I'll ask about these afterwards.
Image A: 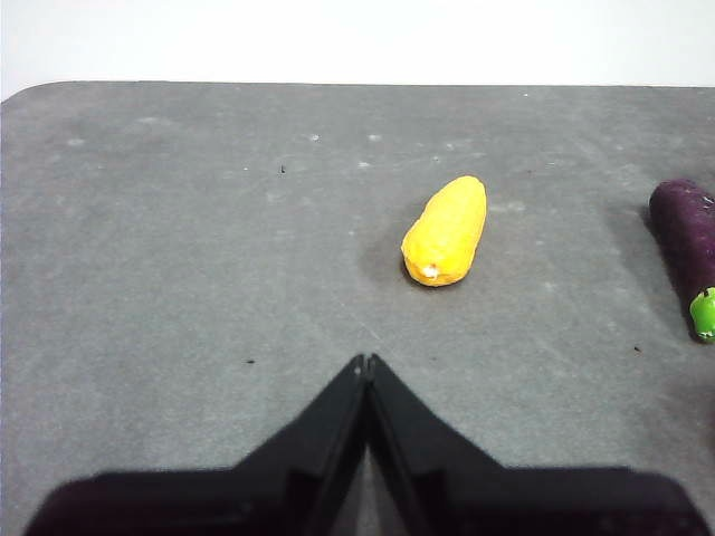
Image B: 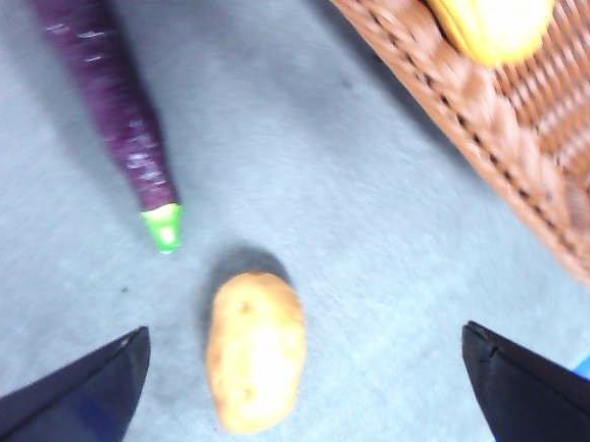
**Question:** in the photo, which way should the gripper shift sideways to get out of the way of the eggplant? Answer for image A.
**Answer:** left

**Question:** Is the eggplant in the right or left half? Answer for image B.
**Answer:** left

